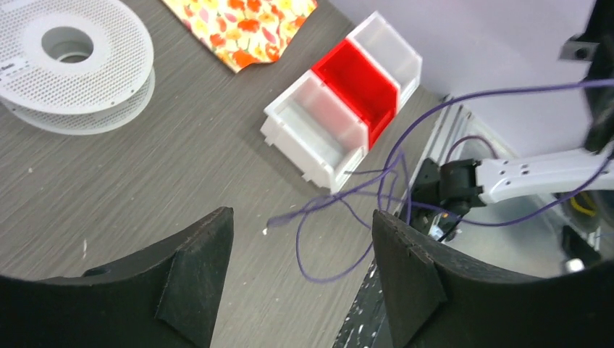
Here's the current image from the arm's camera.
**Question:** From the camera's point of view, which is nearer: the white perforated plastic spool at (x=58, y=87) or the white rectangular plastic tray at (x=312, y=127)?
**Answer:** The white perforated plastic spool.

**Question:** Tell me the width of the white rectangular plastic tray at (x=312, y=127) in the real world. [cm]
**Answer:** 18.5 cm.

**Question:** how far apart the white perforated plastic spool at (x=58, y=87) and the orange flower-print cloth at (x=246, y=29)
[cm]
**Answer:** 31.1 cm.

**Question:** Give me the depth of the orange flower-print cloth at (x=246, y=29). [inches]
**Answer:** 22.2 in.

